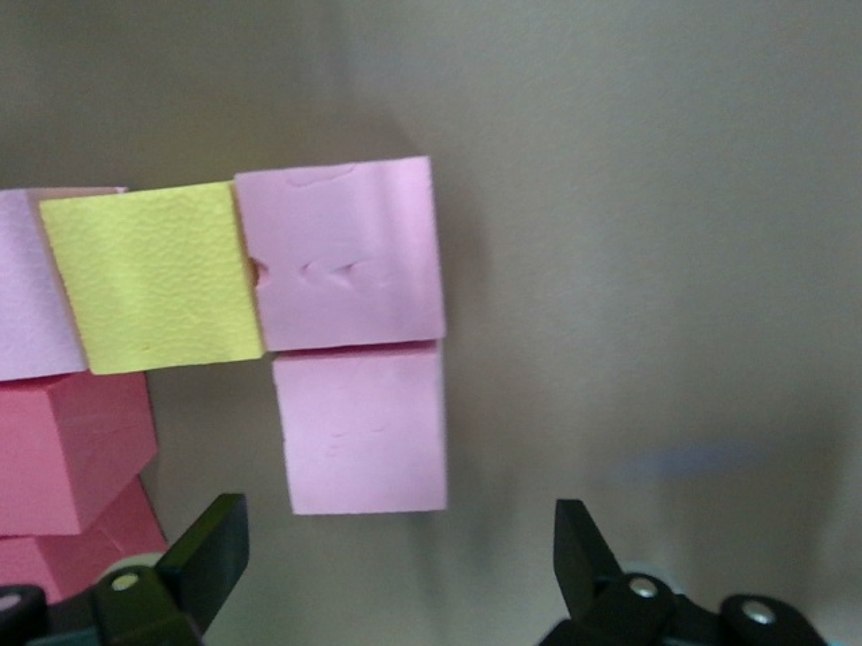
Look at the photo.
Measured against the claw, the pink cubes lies left.
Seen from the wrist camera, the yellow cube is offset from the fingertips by 3.2 inches to the left.
